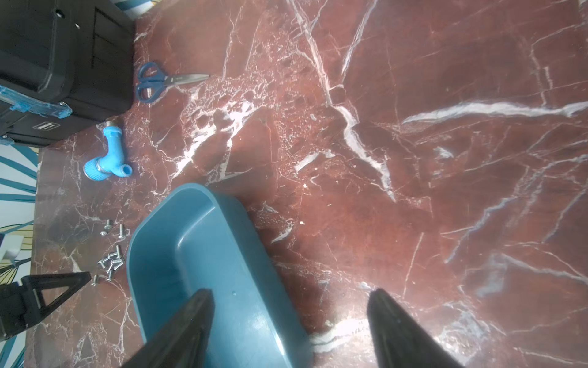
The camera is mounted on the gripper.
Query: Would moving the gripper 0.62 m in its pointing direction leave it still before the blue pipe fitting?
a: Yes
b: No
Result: b: No
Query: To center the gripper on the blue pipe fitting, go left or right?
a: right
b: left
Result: b: left
